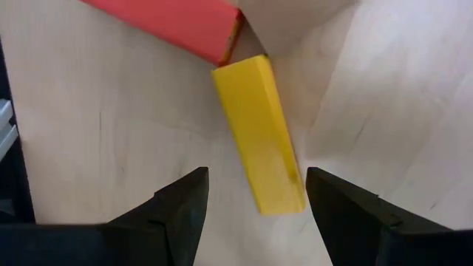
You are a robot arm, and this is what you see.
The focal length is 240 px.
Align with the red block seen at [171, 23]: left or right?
Measured against the claw, the red block seen at [171, 23] lies left.

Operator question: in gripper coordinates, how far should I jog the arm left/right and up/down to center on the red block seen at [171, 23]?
To line the gripper up with the red block seen at [171, 23] in its own frame, it should move 3.8 cm left and 6.4 cm up.

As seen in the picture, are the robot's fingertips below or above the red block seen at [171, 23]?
The robot's fingertips appear below the red block seen at [171, 23] in the picture.

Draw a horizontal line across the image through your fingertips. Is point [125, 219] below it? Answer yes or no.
Yes.

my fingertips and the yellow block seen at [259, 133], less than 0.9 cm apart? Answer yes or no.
No

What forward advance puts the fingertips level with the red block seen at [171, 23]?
The along-axis distance from the fingertips to the red block seen at [171, 23] works out to 1.1 cm.

